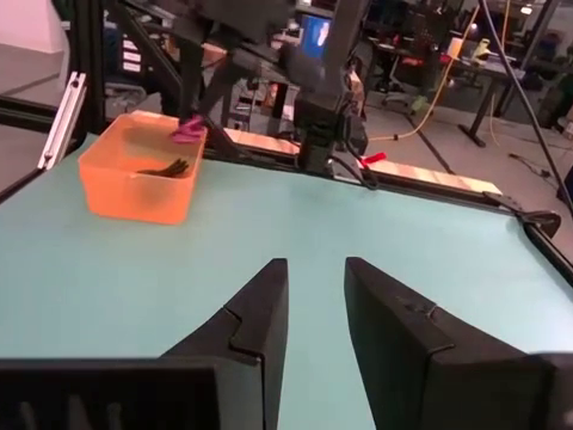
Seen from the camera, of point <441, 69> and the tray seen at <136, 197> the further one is point <441, 69>.
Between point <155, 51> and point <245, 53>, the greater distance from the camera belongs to point <155, 51>.
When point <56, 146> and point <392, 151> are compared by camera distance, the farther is point <392, 151>.
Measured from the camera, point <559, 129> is 4615 mm away.
